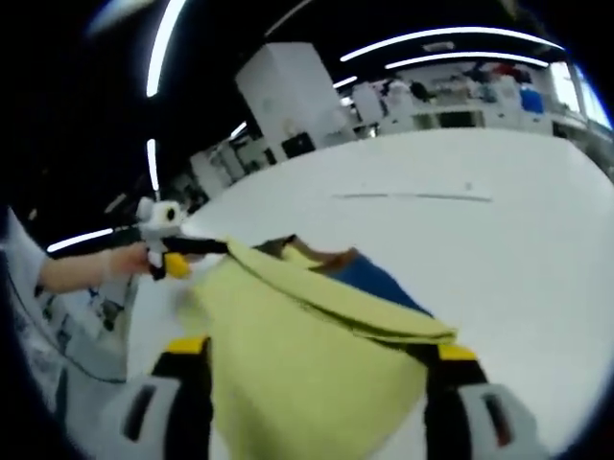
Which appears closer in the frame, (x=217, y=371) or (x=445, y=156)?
(x=217, y=371)

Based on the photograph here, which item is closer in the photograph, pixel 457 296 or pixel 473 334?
pixel 473 334

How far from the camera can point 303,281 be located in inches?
8.40

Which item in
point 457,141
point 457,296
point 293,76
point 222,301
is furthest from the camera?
point 293,76

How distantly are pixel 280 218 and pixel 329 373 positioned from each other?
13.50 inches

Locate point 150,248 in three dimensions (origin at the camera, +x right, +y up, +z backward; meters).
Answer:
(-0.307, -0.002, -0.278)

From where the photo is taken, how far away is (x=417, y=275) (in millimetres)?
169

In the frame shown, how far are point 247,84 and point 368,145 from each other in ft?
9.754

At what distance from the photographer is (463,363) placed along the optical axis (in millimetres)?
63

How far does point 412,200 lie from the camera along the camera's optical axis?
0.895 ft

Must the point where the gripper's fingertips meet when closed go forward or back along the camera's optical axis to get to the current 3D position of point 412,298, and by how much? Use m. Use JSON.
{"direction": "forward", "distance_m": 0.021}

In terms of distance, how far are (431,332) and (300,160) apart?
1.109 m

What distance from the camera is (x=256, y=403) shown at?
12.3cm

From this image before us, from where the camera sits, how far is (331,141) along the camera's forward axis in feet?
8.465

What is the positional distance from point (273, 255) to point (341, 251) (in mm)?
109

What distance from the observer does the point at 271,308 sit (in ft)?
0.691

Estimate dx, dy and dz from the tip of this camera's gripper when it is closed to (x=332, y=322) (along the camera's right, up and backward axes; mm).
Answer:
(2, -9, -38)

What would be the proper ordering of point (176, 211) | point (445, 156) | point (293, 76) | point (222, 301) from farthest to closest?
point (293, 76)
point (445, 156)
point (176, 211)
point (222, 301)

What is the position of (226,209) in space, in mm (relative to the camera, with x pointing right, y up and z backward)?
(-392, 167, -806)

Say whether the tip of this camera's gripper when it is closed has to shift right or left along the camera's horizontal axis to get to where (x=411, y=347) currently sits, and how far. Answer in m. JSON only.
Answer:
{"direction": "right", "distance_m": 0.055}

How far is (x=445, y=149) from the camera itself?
40.4 cm

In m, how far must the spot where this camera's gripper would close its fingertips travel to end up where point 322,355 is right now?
0.034

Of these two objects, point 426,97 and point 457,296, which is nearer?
point 457,296

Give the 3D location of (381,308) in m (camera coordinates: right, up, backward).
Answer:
(0.050, -0.047, -0.147)

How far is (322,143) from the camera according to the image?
257.7cm

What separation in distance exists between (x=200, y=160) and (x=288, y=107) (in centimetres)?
355.1

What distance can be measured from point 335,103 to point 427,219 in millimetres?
3309
